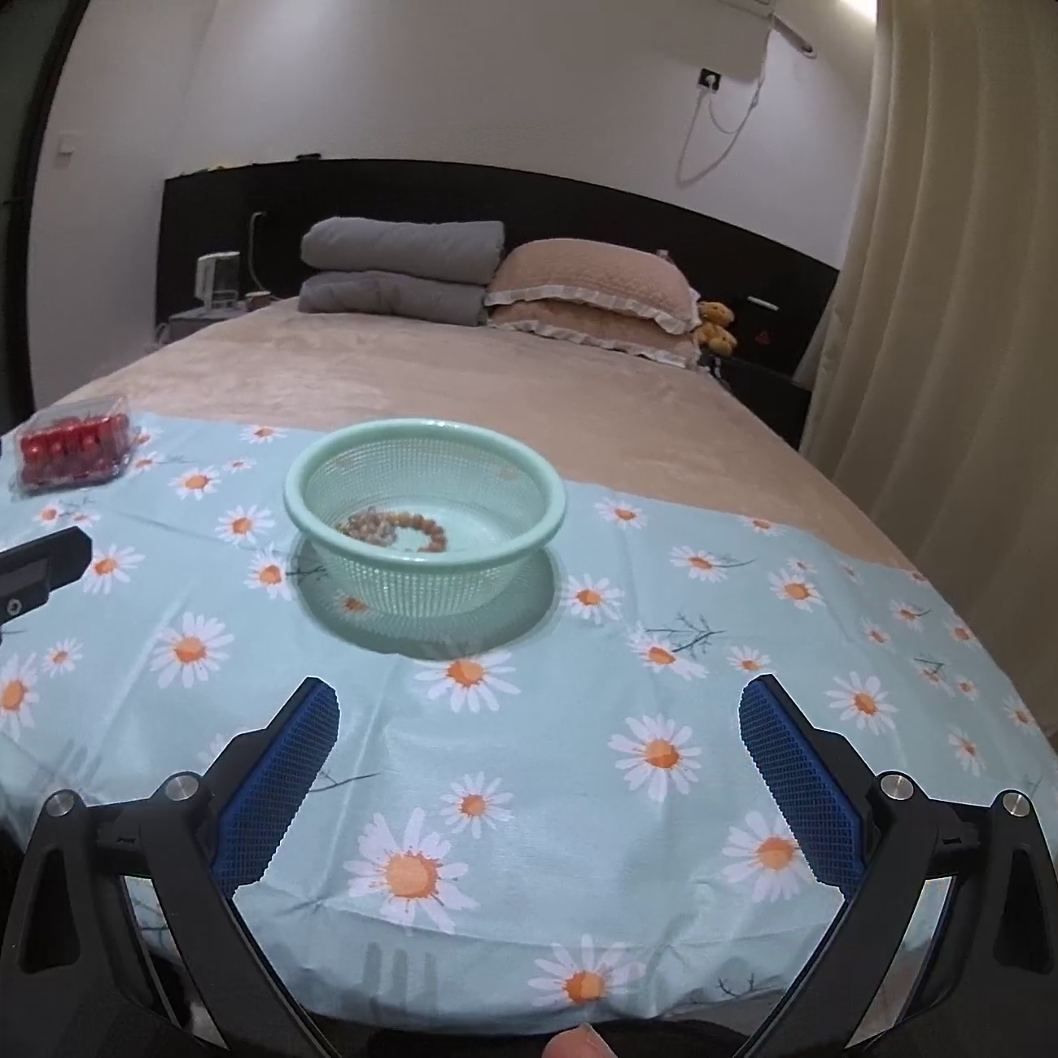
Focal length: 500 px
Prompt: How wide is the mint green basket at <491, 490> from the gripper's point of view (m)? Number only.
Response: 0.181

Prompt: Please report the distance between the lens and the daisy-print cloth at <540, 832>. I need it in m. Number only.
Response: 0.229

